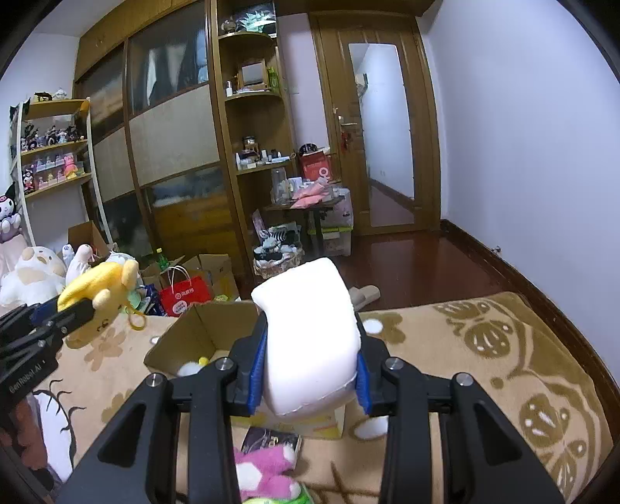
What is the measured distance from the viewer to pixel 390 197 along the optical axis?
1891 millimetres

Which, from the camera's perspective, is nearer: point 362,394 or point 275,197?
point 362,394

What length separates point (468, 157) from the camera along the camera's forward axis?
52.47 inches

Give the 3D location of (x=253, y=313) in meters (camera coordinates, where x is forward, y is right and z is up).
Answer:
(0.337, -0.082, -0.082)

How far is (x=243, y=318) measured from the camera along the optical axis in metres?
0.344

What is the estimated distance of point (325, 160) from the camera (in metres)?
1.586

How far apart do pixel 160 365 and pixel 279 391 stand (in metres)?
0.278

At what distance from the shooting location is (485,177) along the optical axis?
1191mm

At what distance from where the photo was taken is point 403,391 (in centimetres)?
6.3

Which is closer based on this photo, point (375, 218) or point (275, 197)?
point (275, 197)

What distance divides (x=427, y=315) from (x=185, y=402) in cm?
41.7

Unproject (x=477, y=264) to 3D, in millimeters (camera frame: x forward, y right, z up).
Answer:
(1354, 1160, -51)

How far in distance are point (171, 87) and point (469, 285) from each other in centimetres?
216.8

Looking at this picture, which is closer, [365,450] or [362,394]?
[362,394]

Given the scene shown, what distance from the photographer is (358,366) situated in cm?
8.6

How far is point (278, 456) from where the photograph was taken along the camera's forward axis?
16.9 cm

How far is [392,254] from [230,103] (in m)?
1.462

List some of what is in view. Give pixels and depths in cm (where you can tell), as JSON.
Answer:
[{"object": "beige flowered blanket", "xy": [484, 349], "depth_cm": 28.1}, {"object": "yellow plush", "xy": [101, 287]}, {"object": "white soft roll", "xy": [310, 341], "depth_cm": 9.3}, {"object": "pink plush", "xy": [263, 473]}]
